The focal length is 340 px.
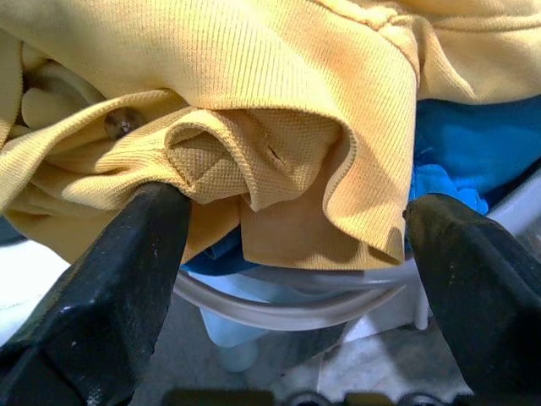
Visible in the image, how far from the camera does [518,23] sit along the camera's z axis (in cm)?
10.7

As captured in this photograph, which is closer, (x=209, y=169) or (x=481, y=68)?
(x=209, y=169)

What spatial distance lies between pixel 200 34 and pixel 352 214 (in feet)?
0.212

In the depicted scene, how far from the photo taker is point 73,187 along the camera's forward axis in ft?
0.332

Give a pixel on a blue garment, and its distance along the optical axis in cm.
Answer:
[473, 134], 13.7 cm

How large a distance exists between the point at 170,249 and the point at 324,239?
6.4 centimetres

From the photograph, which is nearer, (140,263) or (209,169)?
(140,263)

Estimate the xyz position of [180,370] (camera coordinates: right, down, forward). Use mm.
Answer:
(-176, 342, 667)

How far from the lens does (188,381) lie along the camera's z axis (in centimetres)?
66.0

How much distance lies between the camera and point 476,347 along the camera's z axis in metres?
0.071

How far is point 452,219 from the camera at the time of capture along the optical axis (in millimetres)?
80

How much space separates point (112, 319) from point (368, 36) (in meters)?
0.100

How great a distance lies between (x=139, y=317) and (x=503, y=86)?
13.6 centimetres

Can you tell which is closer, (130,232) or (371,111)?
(130,232)

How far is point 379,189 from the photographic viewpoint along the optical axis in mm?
104

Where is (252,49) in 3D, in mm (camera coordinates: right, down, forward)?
(-4, -36, 83)

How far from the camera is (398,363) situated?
67.1 cm

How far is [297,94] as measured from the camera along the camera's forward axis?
0.083 metres
